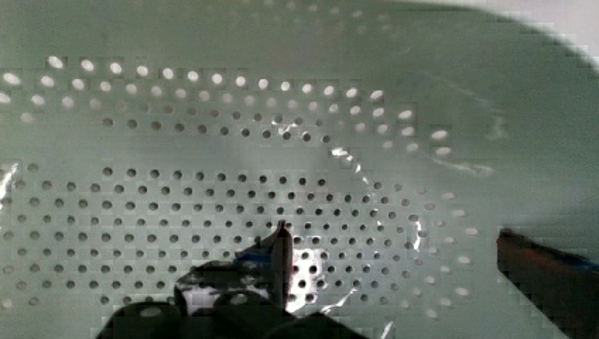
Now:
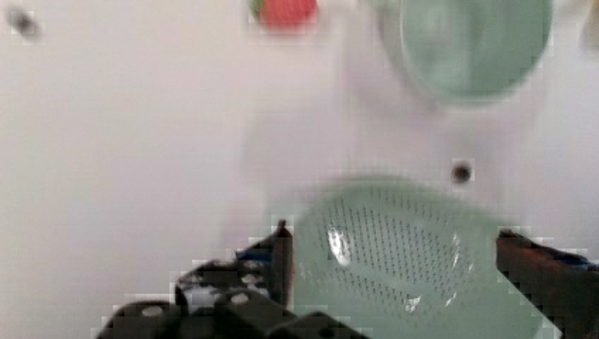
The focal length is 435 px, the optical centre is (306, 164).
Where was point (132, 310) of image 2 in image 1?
on the gripper
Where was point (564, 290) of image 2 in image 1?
on the gripper
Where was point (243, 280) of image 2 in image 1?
on the gripper
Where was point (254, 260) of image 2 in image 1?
on the gripper
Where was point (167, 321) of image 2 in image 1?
on the gripper
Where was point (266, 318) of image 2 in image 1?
on the gripper
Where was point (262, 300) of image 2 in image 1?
on the gripper
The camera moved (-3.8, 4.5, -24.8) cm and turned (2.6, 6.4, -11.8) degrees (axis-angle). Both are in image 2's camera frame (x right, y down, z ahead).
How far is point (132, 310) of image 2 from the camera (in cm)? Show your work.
In image 1: it moves with the camera, so can't triangulate
Depth: about 9.9 cm
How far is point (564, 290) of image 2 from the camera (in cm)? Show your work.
In image 1: it moves with the camera, so can't triangulate
Depth: about 12.9 cm
